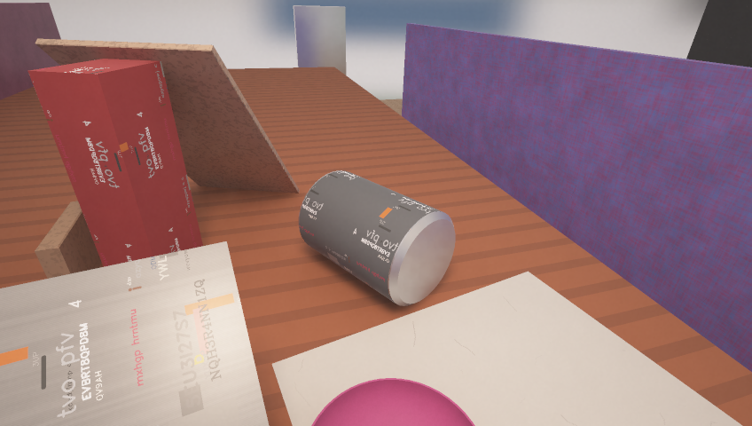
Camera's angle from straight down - 62 deg
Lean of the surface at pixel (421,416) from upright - 47 deg
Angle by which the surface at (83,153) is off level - 90 deg
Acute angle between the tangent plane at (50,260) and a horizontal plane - 90 deg
